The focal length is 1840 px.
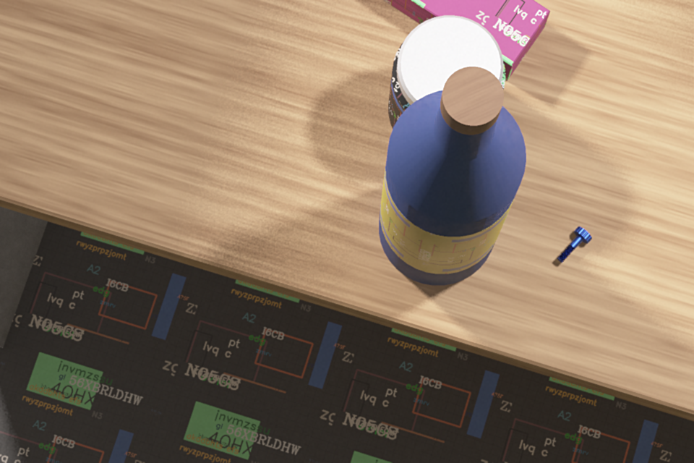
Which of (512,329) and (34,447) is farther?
(34,447)

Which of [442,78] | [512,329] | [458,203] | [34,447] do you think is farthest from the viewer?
[34,447]

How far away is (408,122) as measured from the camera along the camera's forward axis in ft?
3.25

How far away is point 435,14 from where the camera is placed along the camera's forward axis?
1.18 m

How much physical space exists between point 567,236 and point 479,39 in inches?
6.12

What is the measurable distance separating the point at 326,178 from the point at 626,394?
237 mm

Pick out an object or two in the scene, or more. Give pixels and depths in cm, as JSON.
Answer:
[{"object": "bottle", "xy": [450, 179], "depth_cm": 96.4}]

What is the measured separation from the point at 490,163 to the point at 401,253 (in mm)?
176

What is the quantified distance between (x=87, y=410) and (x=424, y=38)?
1.06 metres

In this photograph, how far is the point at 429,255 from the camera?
1.09 metres

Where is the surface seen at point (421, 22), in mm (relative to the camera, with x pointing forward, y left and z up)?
(1207, -49, 138)

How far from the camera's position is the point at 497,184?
3.213ft

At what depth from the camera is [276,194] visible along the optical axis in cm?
118.9

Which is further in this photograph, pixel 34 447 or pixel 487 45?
pixel 34 447

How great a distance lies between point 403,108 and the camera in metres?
1.12

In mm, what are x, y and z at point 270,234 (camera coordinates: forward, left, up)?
(1183, 49, -2)

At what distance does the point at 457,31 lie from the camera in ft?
3.63

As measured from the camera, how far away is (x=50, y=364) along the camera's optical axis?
2073 mm
